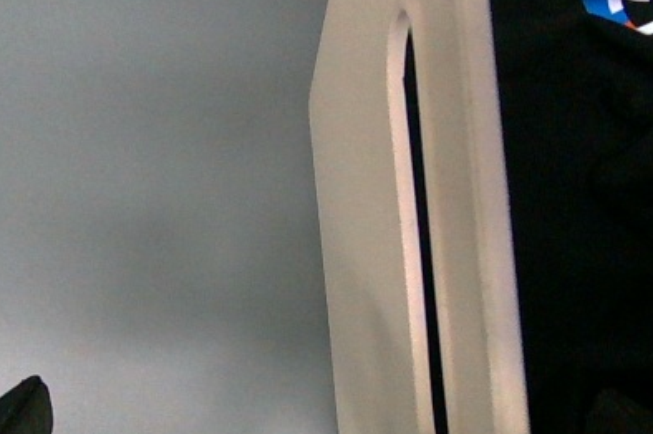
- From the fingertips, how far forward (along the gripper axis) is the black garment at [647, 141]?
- 15.3 cm
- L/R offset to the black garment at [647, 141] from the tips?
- right by 13.3 cm
